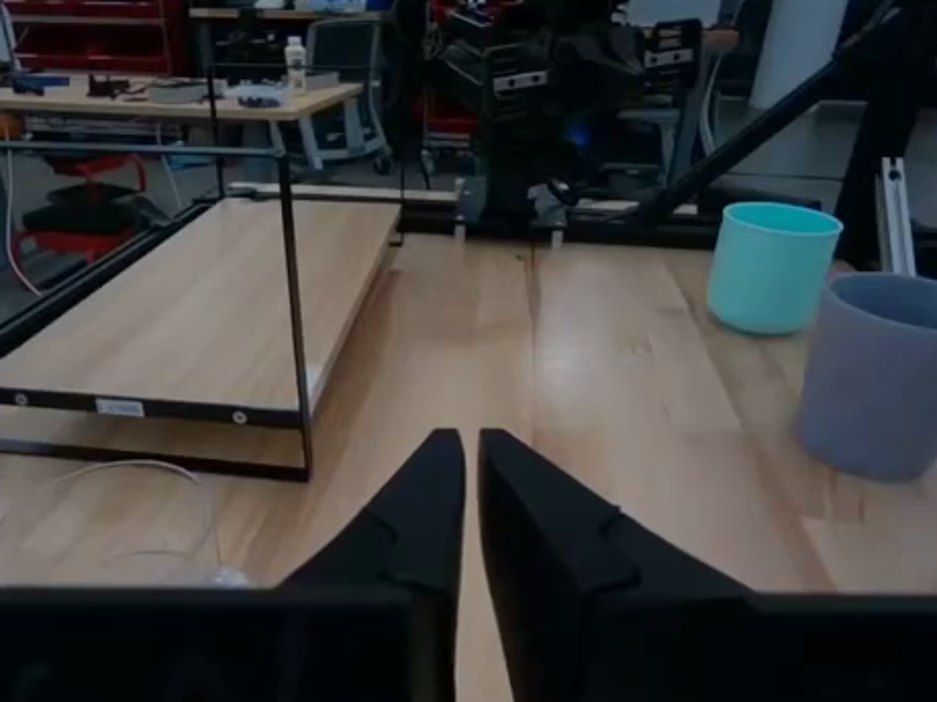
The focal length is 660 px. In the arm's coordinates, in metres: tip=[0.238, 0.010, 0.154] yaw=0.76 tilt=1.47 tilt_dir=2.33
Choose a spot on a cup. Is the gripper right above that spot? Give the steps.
Cup: at (913, 343)
Where the gripper would land: below the image
Gap right in the image: about 0.250 m
Gap up in the image: about 0.222 m
Image right, in the arm's axes = (cos(yaw), sin(yaw)) = (cos(0.76), sin(0.76)) = (0.725, 0.689)
Image up, in the arm's axes = (-sin(yaw), cos(yaw)) = (-0.689, 0.725)
Move = gap right * image right + gap up * image up = 0.250 * (0.725, 0.689) + 0.222 * (-0.689, 0.725) = (0.028, 0.333) m
Goal = tip + move = (0.238, 0.010) + (0.028, 0.333) = (0.266, 0.343) m
Length of the move = sqrt(0.028^2 + 0.333^2) = 0.334 m
Lined up (within 0.02 m)? 0.334 >= 0.02, so no
